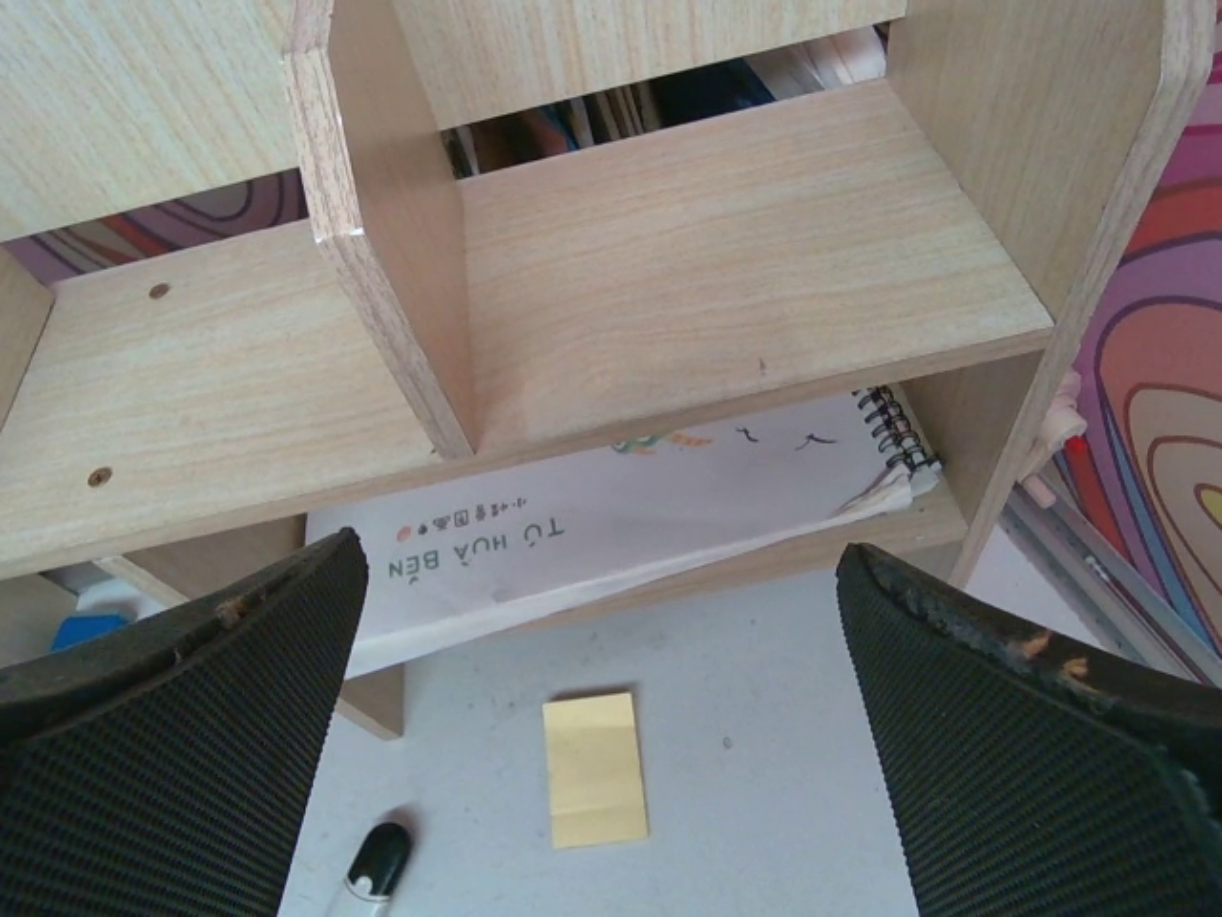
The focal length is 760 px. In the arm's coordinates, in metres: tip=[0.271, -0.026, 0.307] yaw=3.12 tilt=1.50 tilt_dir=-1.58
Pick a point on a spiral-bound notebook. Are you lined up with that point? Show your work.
Spiral-bound notebook: at (478, 554)
Spot straight below the gripper: (711, 833)
Error right in the image ~ -0.091 m
Error up in the image ~ 0.096 m
Image right, in the arm's axes = (cos(yaw), sin(yaw)) = (cos(3.12), sin(3.12)) = (-1.000, 0.022)
Image up, in the arm's axes = (-sin(yaw), cos(yaw)) = (-0.022, -1.000)
Move = error right * image right + error up * image up = -0.091 * (-1.000, 0.022) + 0.096 * (-0.022, -1.000) = (0.089, -0.098) m
New position = tip + move = (0.271, -0.026) + (0.089, -0.098) = (0.360, -0.124) m
Length of the move = sqrt(0.089**2 + (-0.098)**2) = 0.132 m
Lined up (within 0.02 m)? 0.132 >= 0.02, so no
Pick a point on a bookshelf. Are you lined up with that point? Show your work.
Bookshelf: at (919, 228)
Spot straight below the gripper: (711, 833)
Error right in the image ~ 0.099 m
Error up in the image ~ 0.144 m
Image right, in the arm's axes = (cos(yaw), sin(yaw)) = (cos(3.12), sin(3.12)) = (-1.000, 0.022)
Image up, in the arm's axes = (-sin(yaw), cos(yaw)) = (-0.022, -1.000)
Move = error right * image right + error up * image up = 0.099 * (-1.000, 0.022) + 0.144 * (-0.022, -1.000) = (-0.102, -0.142) m
New position = tip + move = (0.271, -0.026) + (-0.102, -0.142) = (0.169, -0.168) m
Length of the move = sqrt((-0.102)**2 + (-0.142)**2) = 0.175 m
Lined up (within 0.02 m)? 0.175 >= 0.02, so no
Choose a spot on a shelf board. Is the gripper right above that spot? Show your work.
Shelf board: at (791, 249)
Spot straight below the gripper: (711, 833)
Error right in the image ~ 0.056 m
Error up in the image ~ 0.142 m
Image right, in the arm's axes = (cos(yaw), sin(yaw)) = (cos(3.12), sin(3.12)) = (-1.000, 0.022)
Image up, in the arm's axes = (-sin(yaw), cos(yaw)) = (-0.022, -1.000)
Move = error right * image right + error up * image up = 0.056 * (-1.000, 0.022) + 0.142 * (-0.022, -1.000) = (-0.059, -0.141) m
New position = tip + move = (0.271, -0.026) + (-0.059, -0.141) = (0.212, -0.167) m
Length of the move = sqrt((-0.059)**2 + (-0.141)**2) = 0.153 m
Lined up (within 0.02 m)? 0.153 >= 0.02, so no
